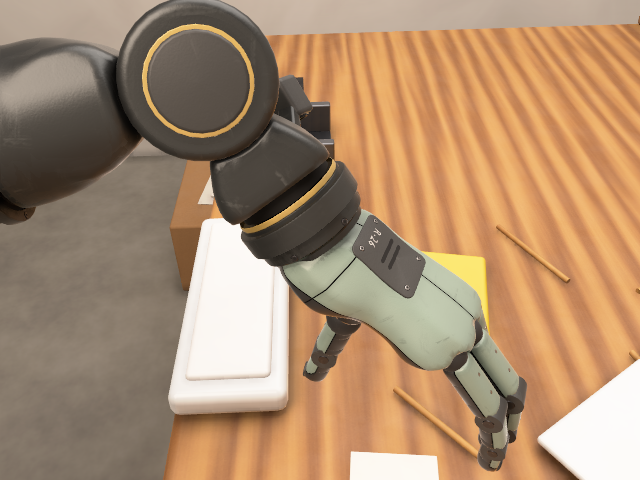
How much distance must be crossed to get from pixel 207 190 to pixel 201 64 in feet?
5.04

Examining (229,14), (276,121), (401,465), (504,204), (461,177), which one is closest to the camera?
(229,14)

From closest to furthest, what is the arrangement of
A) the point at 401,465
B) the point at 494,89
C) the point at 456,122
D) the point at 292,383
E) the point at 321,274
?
the point at 321,274 → the point at 401,465 → the point at 292,383 → the point at 456,122 → the point at 494,89

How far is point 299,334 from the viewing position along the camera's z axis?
641mm

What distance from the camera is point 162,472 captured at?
4.347ft

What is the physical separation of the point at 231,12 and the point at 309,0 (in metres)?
1.94

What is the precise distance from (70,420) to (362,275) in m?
1.36

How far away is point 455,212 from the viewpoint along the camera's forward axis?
808 millimetres

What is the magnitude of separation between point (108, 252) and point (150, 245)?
13.2 cm

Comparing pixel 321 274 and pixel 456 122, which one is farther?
pixel 456 122

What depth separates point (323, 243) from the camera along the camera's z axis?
0.947ft

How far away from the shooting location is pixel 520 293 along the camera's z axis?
2.242 ft

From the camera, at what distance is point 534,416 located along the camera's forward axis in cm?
55.6

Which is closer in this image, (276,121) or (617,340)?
(276,121)

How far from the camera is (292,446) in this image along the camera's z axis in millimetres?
536

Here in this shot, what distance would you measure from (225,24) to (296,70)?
0.97m

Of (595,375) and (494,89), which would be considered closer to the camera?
(595,375)

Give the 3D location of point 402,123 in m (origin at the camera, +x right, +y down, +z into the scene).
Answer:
(0.138, -0.194, 1.008)

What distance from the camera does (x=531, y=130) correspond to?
98.0 cm

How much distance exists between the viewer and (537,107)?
41.10 inches

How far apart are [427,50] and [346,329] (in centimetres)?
101.8

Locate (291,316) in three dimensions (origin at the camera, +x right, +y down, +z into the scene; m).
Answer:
(-0.031, 0.084, 0.662)

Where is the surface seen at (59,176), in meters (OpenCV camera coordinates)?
(-0.113, -0.028, 0.262)
